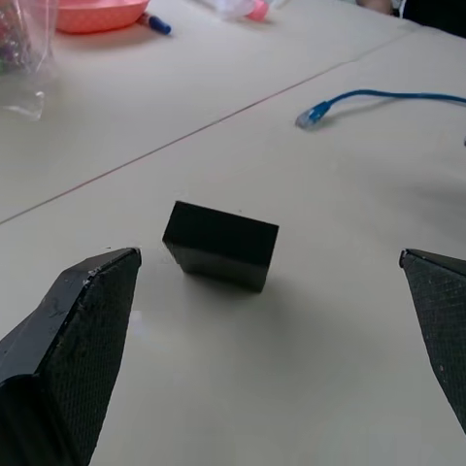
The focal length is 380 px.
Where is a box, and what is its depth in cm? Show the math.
Position in the image: (221, 244)
Edges: (164, 231), (271, 260)
Apparent size = √((271 - 164)² + (260 - 231)²) = 111 px
Real size ≈ 4.0 cm
Depth = focal length × real size / apparent size = 380 × 4.0 / 111 = 13.7 cm
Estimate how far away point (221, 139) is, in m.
0.255
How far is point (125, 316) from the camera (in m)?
0.089
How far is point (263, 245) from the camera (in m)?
0.139
